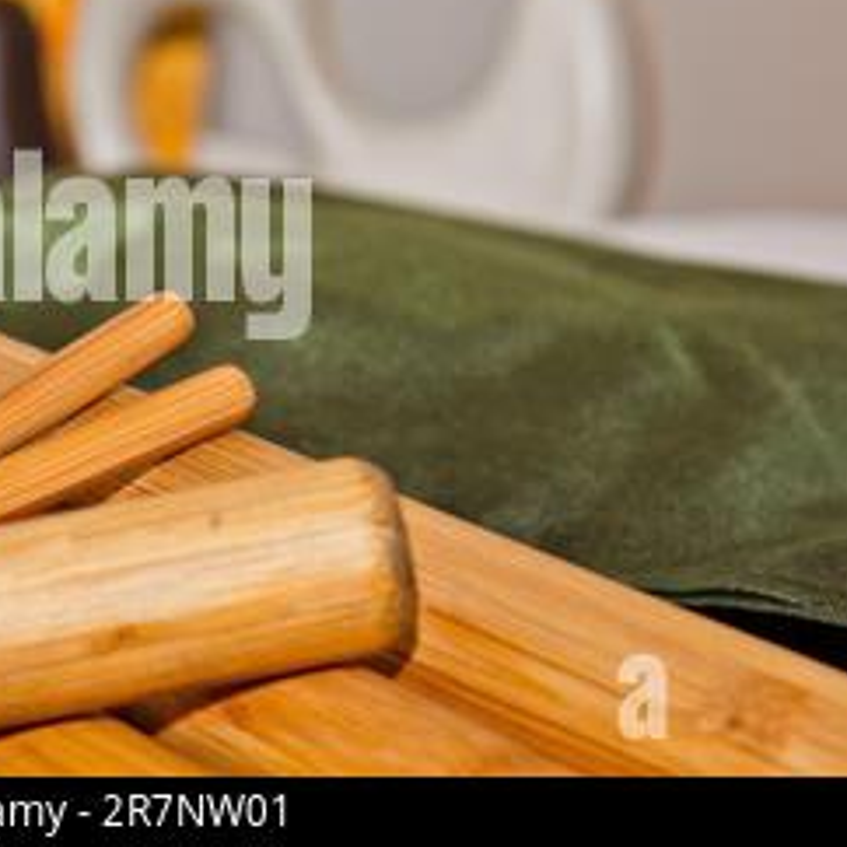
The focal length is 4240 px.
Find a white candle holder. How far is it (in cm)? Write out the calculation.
Pixel: (358, 145)
Edges: (78, 40), (624, 33)
Size in the image = √((624 − 78)² + (40 − 33)²) = 546 px
True size ≈ 17.1 cm
Distance = focal length × true size ÷ size in the image = 4240 × 17.1 ÷ 546 = 132.8 cm
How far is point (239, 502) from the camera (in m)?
0.644
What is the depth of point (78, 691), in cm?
64.2
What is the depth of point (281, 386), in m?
0.831
